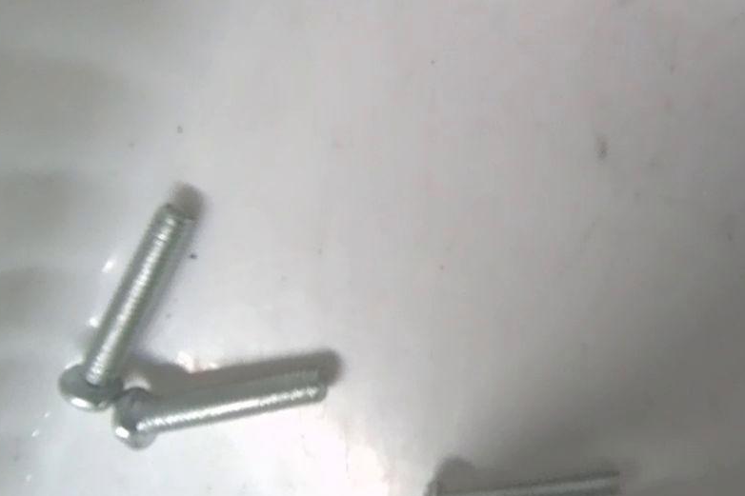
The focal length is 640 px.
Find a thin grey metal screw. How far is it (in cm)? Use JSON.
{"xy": [92, 378], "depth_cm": 10.5}
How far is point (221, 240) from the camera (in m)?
0.100
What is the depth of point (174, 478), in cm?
11.0
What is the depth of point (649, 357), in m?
0.100
